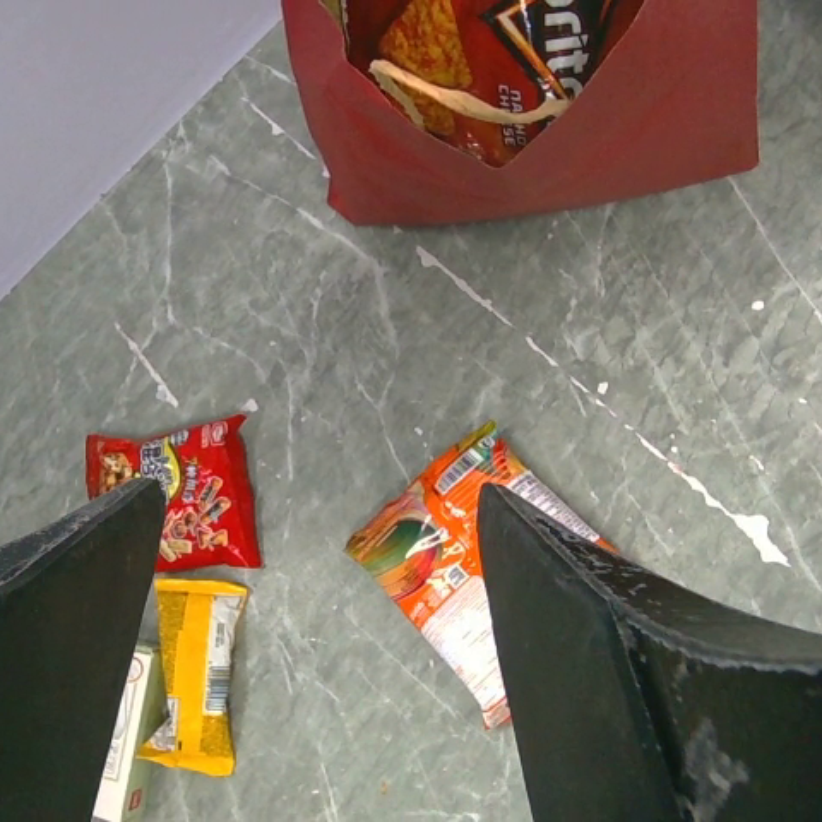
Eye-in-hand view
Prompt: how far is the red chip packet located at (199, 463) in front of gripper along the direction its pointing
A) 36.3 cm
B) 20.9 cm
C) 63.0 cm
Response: B) 20.9 cm

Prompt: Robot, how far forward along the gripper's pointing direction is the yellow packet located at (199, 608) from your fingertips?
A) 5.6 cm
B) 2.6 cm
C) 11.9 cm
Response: C) 11.9 cm

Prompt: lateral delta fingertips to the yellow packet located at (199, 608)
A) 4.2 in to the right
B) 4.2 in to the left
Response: B) 4.2 in to the left

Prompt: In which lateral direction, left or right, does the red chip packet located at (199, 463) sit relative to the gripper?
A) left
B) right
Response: A) left

